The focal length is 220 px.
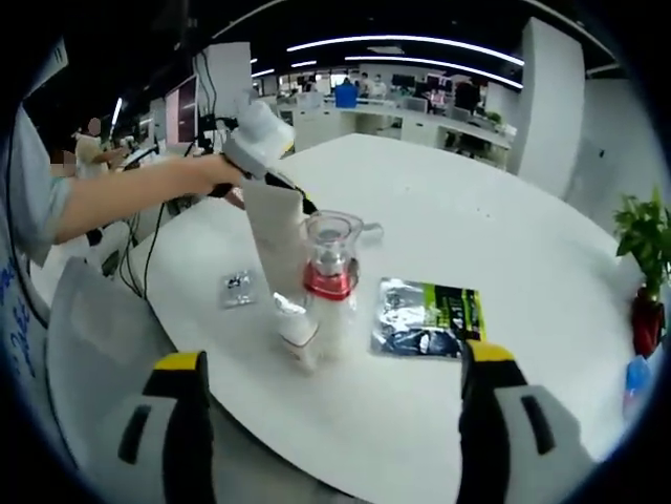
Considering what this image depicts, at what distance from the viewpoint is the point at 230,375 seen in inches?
8.15

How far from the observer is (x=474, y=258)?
33.9cm

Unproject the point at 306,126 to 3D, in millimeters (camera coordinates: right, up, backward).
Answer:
(-365, 1660, -2593)

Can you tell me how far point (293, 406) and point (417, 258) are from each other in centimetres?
28.4

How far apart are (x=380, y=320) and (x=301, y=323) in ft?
0.467

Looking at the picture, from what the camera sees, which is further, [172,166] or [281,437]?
[172,166]

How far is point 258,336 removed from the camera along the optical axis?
0.249 m

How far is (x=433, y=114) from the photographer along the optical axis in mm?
2626

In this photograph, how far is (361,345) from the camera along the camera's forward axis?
0.239 meters

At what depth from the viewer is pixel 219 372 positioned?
0.208 meters

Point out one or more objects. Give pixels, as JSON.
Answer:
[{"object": "small clear sachet", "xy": [238, 287]}]

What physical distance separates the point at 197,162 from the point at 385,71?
5.160 m

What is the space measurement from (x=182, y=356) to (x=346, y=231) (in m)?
0.116

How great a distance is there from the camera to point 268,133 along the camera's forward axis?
0.658 ft

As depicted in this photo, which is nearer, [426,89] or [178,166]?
[178,166]

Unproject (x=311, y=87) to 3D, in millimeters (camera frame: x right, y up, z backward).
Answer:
(-503, 3716, -3997)

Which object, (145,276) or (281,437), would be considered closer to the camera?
(281,437)

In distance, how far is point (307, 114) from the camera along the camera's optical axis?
248.6cm
